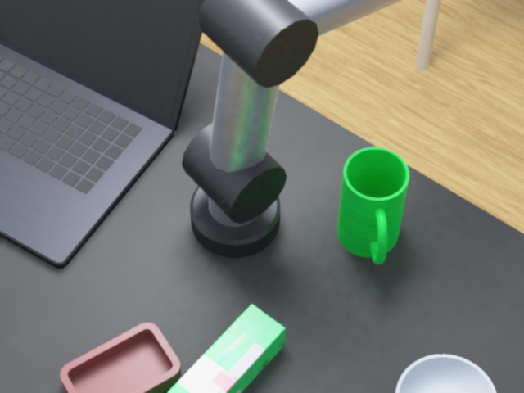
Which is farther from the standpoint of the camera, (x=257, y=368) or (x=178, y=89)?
(x=178, y=89)

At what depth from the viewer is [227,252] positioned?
1263 mm

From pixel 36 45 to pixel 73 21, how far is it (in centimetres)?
6.8

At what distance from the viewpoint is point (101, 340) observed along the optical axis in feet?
4.00

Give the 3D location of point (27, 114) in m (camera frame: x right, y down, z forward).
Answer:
(-0.280, -0.098, 1.374)

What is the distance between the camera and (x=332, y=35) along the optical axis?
2388 mm

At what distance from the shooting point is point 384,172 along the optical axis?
1.25m

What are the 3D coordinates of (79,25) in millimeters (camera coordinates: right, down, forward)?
(-217, -203, 1371)

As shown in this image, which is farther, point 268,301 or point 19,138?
point 19,138

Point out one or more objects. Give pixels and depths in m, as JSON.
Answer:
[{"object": "tray", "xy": [125, 365], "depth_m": 1.198}]

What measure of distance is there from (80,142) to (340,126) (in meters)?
0.31

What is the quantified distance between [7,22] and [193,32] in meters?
0.27

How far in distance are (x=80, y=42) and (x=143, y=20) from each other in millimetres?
97

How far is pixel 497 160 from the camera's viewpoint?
7.244 feet

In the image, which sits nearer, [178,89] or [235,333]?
[235,333]

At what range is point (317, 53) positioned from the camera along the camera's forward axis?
236.0 cm

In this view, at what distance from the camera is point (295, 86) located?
2.31 m

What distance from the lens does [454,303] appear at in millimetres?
1244
